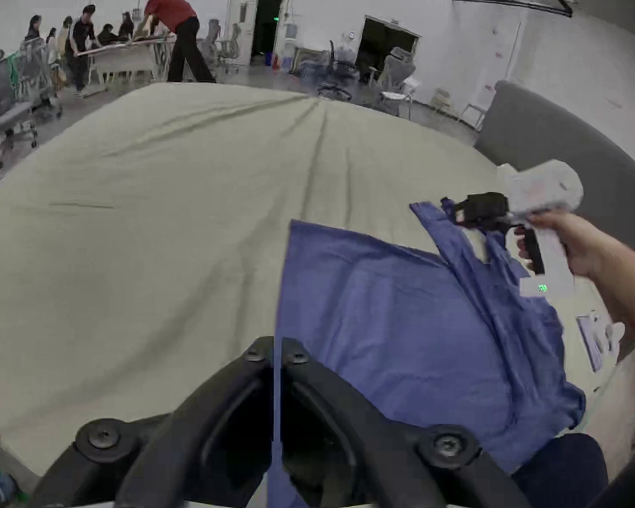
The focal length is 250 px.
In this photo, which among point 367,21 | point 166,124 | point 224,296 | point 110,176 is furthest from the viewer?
point 367,21

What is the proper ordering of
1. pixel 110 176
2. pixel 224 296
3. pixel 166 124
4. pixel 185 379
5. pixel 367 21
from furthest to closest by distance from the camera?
1. pixel 367 21
2. pixel 166 124
3. pixel 110 176
4. pixel 224 296
5. pixel 185 379

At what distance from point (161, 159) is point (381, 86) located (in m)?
3.984

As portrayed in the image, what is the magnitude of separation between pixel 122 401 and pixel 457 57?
8626 mm

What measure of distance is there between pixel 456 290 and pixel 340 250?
201mm

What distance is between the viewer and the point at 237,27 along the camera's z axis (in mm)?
3336

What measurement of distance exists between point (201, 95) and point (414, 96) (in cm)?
729.5

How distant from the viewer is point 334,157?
0.573 metres

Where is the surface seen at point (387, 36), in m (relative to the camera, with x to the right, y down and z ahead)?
(2.098, -5.590, 4.650)

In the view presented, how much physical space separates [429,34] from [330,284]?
7908 millimetres

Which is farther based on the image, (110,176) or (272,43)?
(272,43)

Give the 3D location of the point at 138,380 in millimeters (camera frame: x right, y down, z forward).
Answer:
(-162, 127, 173)

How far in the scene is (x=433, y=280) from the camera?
361mm

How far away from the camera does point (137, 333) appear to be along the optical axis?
201 millimetres

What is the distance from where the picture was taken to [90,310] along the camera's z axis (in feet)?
0.634

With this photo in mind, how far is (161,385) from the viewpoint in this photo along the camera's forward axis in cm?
17.9

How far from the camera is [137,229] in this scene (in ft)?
0.939

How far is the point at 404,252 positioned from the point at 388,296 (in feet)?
0.315

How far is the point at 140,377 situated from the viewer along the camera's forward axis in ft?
0.576

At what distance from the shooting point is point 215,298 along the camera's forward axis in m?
0.257

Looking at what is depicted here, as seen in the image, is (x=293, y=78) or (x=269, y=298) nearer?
(x=269, y=298)

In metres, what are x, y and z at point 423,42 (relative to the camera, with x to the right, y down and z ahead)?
(3.191, -5.588, 4.677)

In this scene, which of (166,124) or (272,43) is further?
(272,43)
